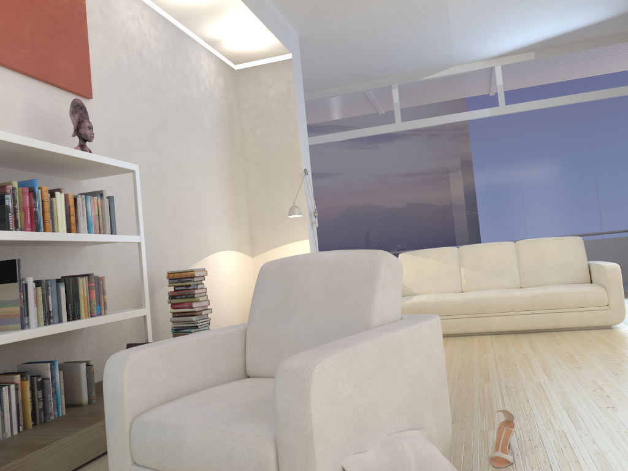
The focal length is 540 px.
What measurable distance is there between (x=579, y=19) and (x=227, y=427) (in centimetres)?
725

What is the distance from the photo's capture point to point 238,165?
6.24 m

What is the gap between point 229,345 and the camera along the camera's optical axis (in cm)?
220

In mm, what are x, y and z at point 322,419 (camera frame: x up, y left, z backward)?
(-464, -22, -1369)

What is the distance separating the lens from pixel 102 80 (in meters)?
4.00

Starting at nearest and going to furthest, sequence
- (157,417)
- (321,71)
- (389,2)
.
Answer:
(157,417)
(389,2)
(321,71)

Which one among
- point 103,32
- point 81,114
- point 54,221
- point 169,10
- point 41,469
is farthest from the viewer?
point 169,10

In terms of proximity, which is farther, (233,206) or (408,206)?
(408,206)

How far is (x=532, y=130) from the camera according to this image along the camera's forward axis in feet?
26.0

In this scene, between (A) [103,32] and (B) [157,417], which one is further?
(A) [103,32]

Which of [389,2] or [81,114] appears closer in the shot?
[81,114]

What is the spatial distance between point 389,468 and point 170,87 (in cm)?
425

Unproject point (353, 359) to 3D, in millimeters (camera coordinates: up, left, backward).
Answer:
(-345, -110, -1510)

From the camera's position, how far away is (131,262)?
4110mm

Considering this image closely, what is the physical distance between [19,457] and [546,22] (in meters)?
7.23

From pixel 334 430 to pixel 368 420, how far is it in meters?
0.17

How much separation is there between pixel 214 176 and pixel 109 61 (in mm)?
1735

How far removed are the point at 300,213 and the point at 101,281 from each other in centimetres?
264

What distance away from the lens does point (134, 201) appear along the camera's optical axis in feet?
13.8

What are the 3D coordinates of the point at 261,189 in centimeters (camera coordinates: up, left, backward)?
(53, 61, -632)

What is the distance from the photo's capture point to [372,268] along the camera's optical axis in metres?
2.00

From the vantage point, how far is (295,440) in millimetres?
1371

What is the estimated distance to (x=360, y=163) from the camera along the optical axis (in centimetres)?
1381
